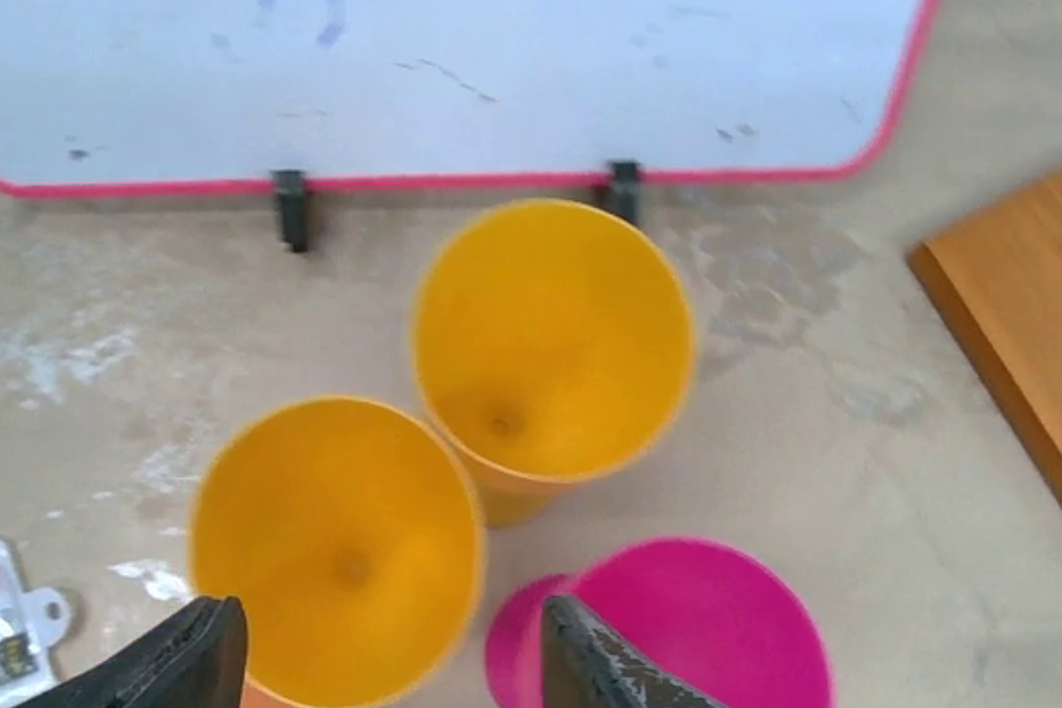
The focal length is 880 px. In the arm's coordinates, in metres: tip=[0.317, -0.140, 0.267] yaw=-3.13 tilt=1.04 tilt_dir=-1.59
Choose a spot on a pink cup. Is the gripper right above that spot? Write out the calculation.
Pink cup: at (683, 592)
Spot straight below the gripper: (387, 635)
Error right in the picture ≈ 0.090 m
Error up in the picture ≈ 0.012 m
Picture right, in the arm's axes = (cos(yaw), sin(yaw)) = (cos(-3.13), sin(-3.13)) = (-1.000, -0.012)
Picture up, in the arm's axes = (-sin(yaw), cos(yaw)) = (0.012, -1.000)
Move = error right * picture right + error up * picture up = 0.090 * (-1.000, -0.012) + 0.012 * (0.012, -1.000) = (-0.090, -0.013) m
Target = tip + move = (0.317, -0.140) + (-0.090, -0.013) = (0.227, -0.153) m
Distance to move = sqrt((-0.090)^2 + (-0.013)^2) = 0.091 m
Lined up (within 0.02 m)? 0.091 >= 0.02, so no
